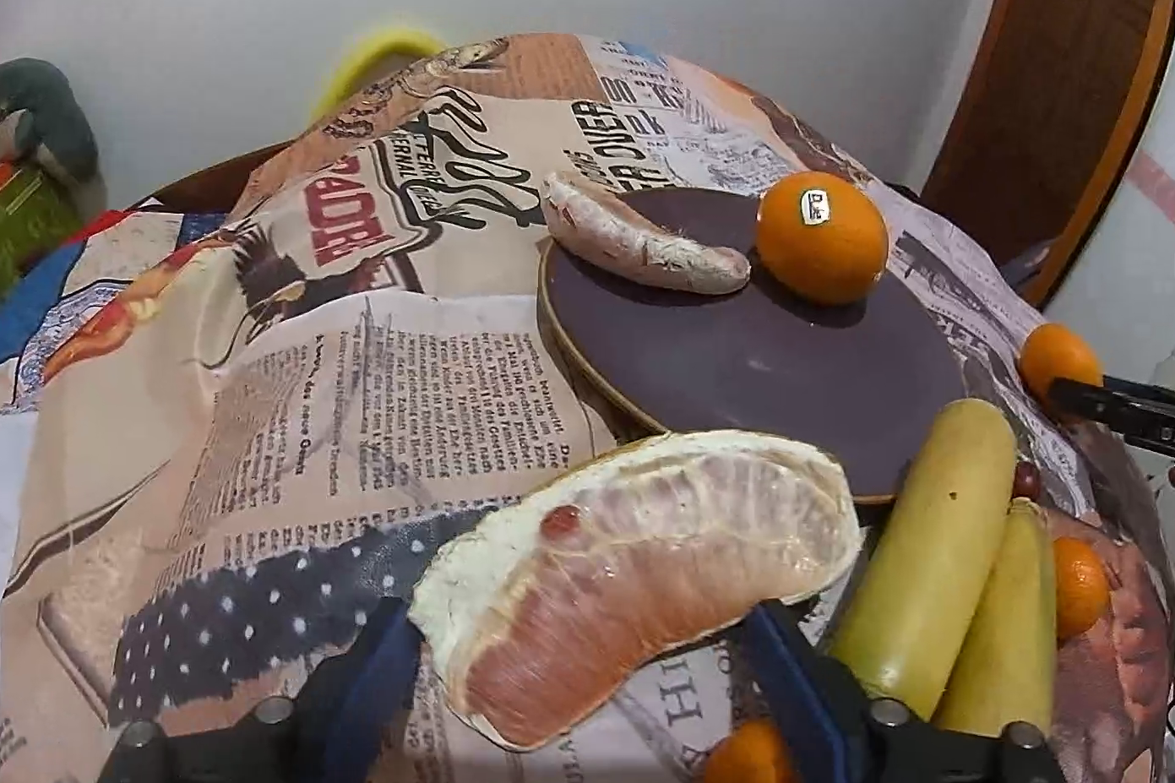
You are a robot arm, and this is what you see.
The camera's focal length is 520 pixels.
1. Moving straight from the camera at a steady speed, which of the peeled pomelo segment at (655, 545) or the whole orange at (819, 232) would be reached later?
the whole orange
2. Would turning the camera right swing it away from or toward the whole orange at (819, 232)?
toward
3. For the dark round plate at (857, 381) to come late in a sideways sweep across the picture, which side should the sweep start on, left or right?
left
